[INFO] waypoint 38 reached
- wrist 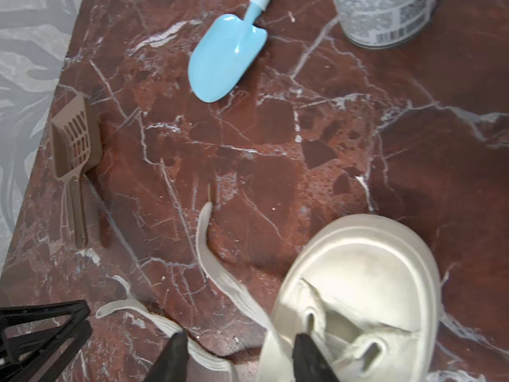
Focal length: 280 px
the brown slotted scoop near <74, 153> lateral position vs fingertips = 22.3 cm to the left
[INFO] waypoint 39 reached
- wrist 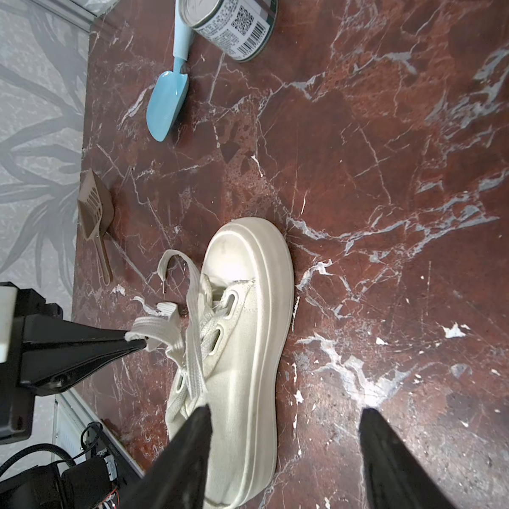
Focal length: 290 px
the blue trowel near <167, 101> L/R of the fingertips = Left
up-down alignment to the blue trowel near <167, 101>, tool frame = 8.9 cm up
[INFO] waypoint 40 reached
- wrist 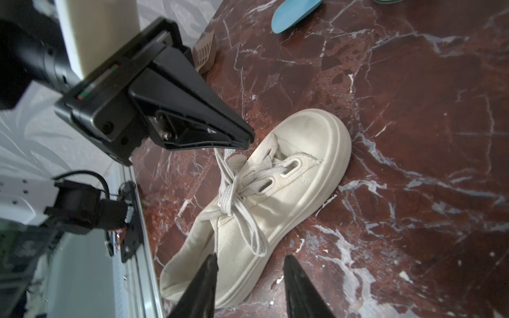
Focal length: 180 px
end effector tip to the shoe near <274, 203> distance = 8.4 cm
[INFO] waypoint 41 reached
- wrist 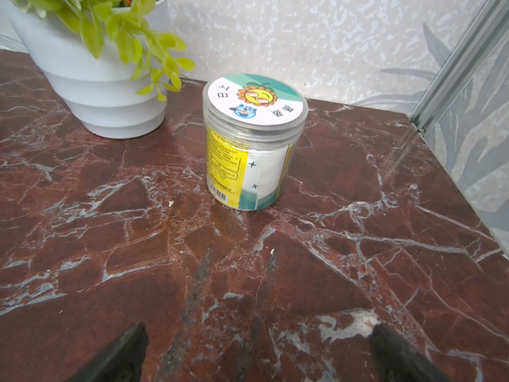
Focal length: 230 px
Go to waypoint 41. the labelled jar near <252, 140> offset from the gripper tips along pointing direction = 10.2 cm
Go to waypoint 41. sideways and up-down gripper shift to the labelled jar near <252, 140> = 0.0 cm to the left; 5.2 cm up
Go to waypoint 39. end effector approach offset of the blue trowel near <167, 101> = 36.0 cm
